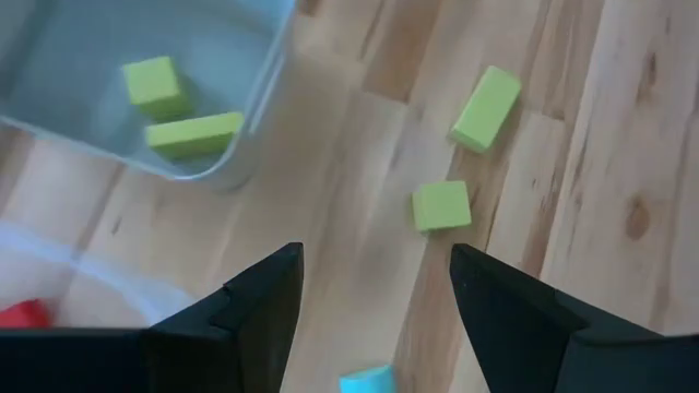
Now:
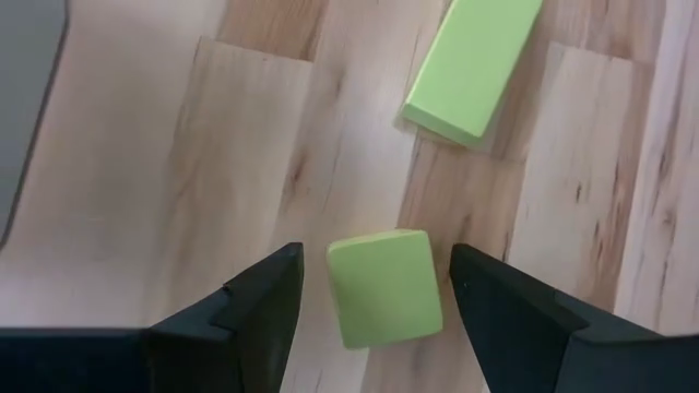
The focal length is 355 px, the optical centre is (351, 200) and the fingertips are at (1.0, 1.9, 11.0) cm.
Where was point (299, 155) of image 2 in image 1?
[398, 149]
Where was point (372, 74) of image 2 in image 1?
[436, 115]
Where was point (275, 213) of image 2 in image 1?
[384, 176]
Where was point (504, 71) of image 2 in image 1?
[500, 120]
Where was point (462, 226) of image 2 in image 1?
[475, 192]
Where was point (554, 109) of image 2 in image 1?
[523, 142]
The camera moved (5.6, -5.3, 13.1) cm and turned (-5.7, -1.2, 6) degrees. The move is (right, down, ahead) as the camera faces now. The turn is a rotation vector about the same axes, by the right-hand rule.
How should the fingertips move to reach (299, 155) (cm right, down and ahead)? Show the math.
Same point in image 1: (398, 149)
Lens distortion: small
Corrected for the turn = (398, 149) rotated by (5.7, 1.2, -6) degrees = (399, 107)
Shift in x = 399 − 299 = 100 px
Pixels from centre = 399 − 351 = 48 px
Depth = (focal length × move right − pixels from centre × move ahead) / shift = (355 × 5.6 − 48 × 13.1) / 100 = (1988 − 628.8) / 100 = 1359.2 / 100 = 13.6 cm
Right of the camera = (x − centre x) × depth / focal length = (299 − 351) × 13.6 / 355 = -2.0 cm
Down from the camera = (y − centre y) × depth / focal length = (155 − 200) × 13.6 / 355 = -1.7 cm
Offset = (right, down, depth) − fingertips = (-2.0, -1.7, 13.6) − (1.0, 1.9, 11.0) = (-3.0, -3.6, 2.6) cm
If I closed now, would that point be between the fingertips? no
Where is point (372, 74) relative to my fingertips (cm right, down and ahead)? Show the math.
Same point in image 1: (436, 115)
Lens distortion: small
Corrected for the turn = (436, 115) rotated by (5.7, 1.2, -6) degrees = (435, 67)
Shift in x = 435 − 372 = 63 px
Pixels from centre = 435 − 351 = 84 px
Depth = (focal length × move right − pixels from centre × move ahead) / shift = (355 × 5.6 − 84 × 13.1) / 63 = (1988 − 1100.4) / 63 = 887.6 / 63 = 14.1 cm
Right of the camera = (x − centre x) × depth / focal length = (372 − 351) × 14.1 / 355 = 0.8 cm
Down from the camera = (y − centre y) × depth / focal length = (74 − 200) × 14.1 / 355 = -5.0 cm
Offset = (right, down, depth) − fingertips = (0.8, -5.0, 14.1) − (1.0, 1.9, 11.0) = (-0.2, -6.9, 3.1) cm
If I closed now, would that point be between the fingertips? no
